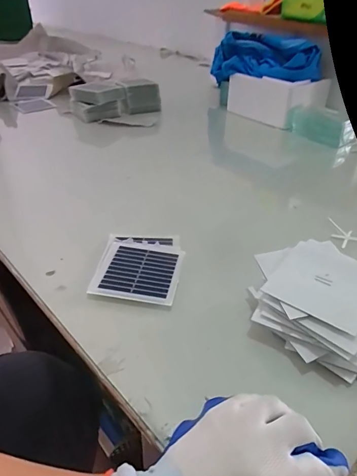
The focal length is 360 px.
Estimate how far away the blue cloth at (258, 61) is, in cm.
90.7
